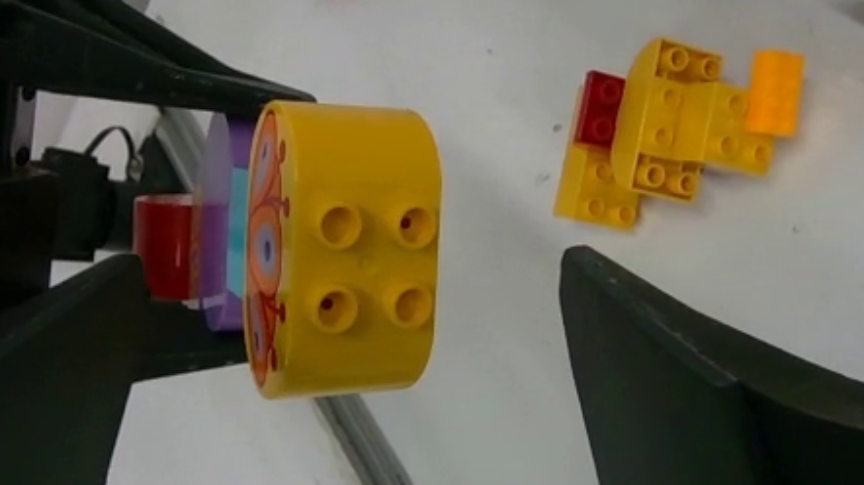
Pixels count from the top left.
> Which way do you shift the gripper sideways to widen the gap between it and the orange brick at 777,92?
left
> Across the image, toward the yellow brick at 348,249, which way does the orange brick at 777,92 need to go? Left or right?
left
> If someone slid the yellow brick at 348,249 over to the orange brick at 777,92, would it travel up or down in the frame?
up
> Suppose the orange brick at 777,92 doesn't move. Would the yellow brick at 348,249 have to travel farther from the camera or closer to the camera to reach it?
farther
